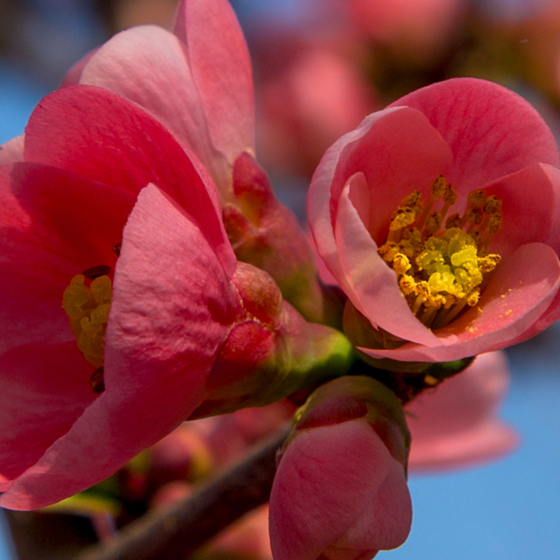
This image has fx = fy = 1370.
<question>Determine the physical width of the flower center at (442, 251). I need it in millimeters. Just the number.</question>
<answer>10</answer>
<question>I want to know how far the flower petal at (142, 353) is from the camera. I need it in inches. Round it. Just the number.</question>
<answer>4</answer>
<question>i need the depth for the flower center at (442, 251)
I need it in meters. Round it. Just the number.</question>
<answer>0.13</answer>
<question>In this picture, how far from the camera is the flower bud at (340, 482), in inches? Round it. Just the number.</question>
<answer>4</answer>
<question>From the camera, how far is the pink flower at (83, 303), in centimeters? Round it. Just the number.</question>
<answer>12</answer>
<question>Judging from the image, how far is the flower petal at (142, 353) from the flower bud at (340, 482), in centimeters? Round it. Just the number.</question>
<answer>2</answer>
